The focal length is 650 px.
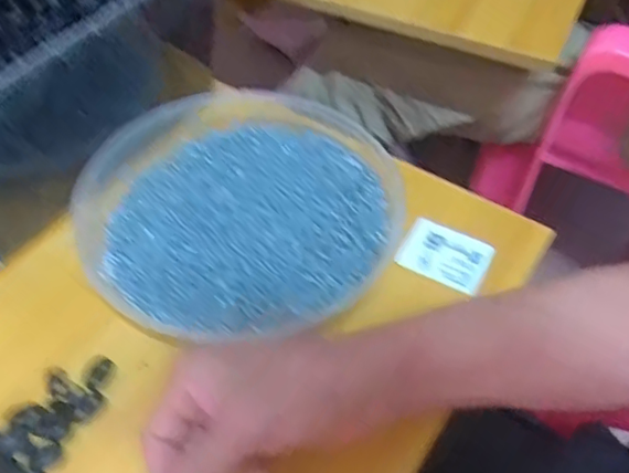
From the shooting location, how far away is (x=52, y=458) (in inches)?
15.04

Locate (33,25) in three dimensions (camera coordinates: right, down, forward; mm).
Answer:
(-192, -144, 446)

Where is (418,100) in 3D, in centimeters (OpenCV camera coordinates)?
(12.9, -16.8, 80.3)

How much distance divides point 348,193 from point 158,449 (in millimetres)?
223

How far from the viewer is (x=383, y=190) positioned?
0.481 m

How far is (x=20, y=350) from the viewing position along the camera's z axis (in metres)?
0.427

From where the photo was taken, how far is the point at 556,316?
0.362 metres

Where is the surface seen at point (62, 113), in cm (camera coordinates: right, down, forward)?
(-17.0, -8.3, 43.8)

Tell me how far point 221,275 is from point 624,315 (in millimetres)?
248

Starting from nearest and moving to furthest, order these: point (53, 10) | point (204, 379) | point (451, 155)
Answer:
1. point (204, 379)
2. point (53, 10)
3. point (451, 155)

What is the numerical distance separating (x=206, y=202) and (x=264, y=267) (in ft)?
0.223

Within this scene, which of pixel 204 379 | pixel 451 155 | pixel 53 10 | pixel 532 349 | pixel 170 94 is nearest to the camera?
pixel 204 379

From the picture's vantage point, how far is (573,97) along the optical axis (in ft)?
2.341

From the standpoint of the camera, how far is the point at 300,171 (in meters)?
0.486

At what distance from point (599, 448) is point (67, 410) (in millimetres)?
336

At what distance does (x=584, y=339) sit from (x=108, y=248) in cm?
31.7

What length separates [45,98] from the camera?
423 millimetres

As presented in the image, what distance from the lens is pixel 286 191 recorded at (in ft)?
1.551

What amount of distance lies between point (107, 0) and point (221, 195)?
0.516ft

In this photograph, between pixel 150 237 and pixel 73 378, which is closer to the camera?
pixel 73 378

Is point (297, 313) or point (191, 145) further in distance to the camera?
point (191, 145)

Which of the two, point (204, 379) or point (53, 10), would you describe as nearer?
point (204, 379)

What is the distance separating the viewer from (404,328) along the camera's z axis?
34.8 centimetres
